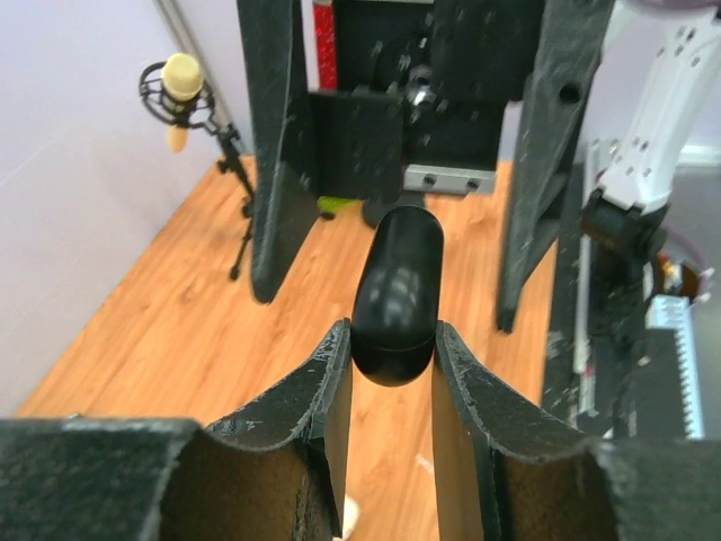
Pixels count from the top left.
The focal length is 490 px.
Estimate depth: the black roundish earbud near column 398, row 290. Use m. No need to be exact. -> I'd estimate 0.13m.
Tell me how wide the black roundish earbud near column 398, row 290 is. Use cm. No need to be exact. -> 2cm or so.
